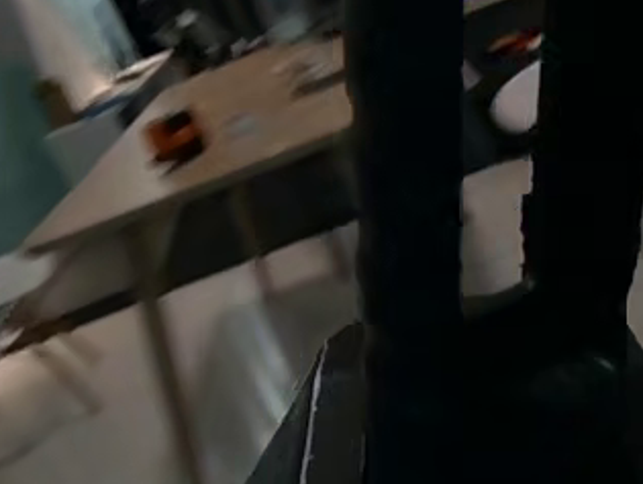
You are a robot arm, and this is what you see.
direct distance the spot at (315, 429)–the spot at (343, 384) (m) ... 0.005
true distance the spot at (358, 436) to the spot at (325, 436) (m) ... 0.003
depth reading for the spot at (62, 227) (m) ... 1.359
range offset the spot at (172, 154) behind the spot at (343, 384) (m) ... 1.303
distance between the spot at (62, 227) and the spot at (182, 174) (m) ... 0.208
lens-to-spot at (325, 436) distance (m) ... 0.078
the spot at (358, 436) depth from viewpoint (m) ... 0.077
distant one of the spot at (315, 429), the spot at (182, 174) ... spot at (182, 174)
